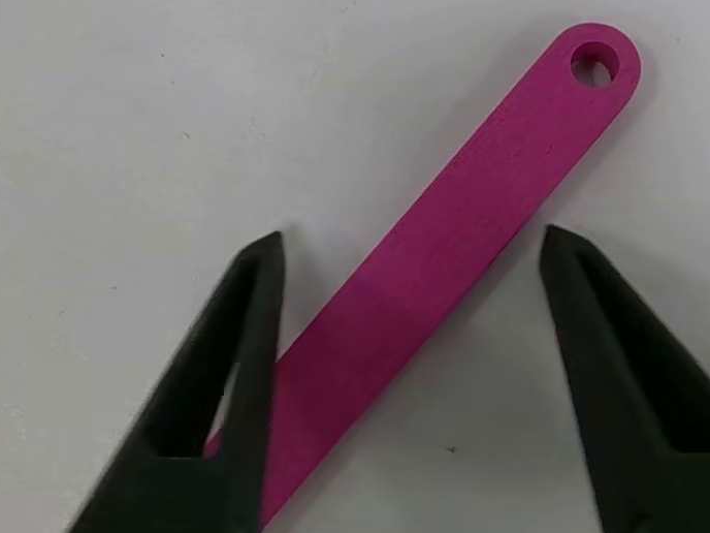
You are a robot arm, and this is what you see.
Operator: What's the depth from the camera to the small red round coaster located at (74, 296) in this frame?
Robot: I'd need a view that shows the small red round coaster, and this one doesn't.
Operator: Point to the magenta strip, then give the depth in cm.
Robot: (459, 230), 12.3 cm
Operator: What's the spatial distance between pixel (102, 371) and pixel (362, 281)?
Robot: About 5.5 cm, straight-line.
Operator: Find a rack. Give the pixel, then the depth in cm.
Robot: I can't tell, because I don't see any rack.
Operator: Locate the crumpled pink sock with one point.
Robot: I can't answer that: there isn't a crumpled pink sock in the photo.
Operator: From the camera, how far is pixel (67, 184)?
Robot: Close to 13.9 cm.
